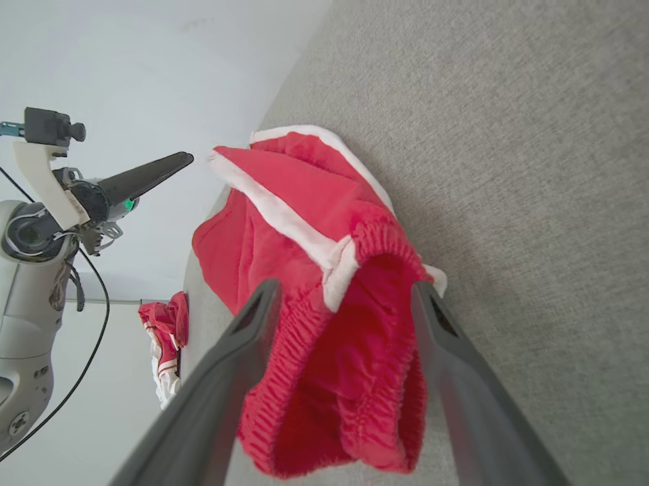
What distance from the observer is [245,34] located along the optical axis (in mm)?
492

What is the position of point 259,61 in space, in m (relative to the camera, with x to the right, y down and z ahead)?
(-0.105, -0.289, 0.533)

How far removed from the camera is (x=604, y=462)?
0.08 meters

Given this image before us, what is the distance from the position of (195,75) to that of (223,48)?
73 mm

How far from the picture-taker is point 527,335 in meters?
0.10

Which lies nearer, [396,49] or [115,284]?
[396,49]

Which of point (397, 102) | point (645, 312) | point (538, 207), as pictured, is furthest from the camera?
point (397, 102)

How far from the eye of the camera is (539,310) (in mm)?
102

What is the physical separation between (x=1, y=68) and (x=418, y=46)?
656mm

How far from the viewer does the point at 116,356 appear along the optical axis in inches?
41.17

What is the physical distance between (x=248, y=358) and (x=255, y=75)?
0.57m

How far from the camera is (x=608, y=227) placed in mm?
88

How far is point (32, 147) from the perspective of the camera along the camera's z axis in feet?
0.90

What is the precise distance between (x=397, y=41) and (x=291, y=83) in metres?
0.18

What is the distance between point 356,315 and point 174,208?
89.8 cm

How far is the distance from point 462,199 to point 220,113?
1.950 ft

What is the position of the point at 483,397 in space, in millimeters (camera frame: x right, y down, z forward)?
(31, 31, 64)

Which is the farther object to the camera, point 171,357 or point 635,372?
point 171,357

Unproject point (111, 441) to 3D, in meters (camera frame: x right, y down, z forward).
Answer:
(-0.596, 0.557, 0.945)

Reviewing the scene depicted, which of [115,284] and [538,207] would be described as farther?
[115,284]

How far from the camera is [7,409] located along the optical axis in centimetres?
32.0

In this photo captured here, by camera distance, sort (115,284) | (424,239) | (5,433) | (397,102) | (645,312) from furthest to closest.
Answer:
(115,284) > (5,433) > (397,102) > (424,239) > (645,312)

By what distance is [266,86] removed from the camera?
0.58 metres
